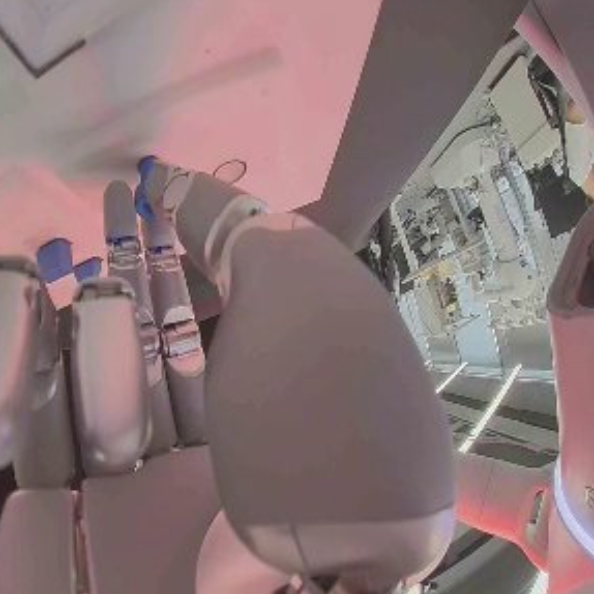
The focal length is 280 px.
> From this vantage point, how far off is point (x=427, y=114), in cm? Reply in plain English.
I'd say 20.9cm.
> Which is farther out, point (x=195, y=158) or point (x=276, y=185)? Reply in plain English.
It's point (x=276, y=185).
> So how far is point (x=195, y=158) from point (x=251, y=100), in cm? Reply in plain English.
Somewhere around 3.9cm.
> camera-to-point (x=251, y=100) minus camera-to-point (x=65, y=15), in cm? Reply in plain English.
Point (x=251, y=100) is farther by 8.1cm.
> Which is further off, point (x=247, y=158) or point (x=274, y=166)? Reply in plain English.
Point (x=274, y=166) is farther.
> What distance separates point (x=65, y=15) from point (x=274, y=166), in cm? Reply in plain English.
They're about 14.9cm apart.
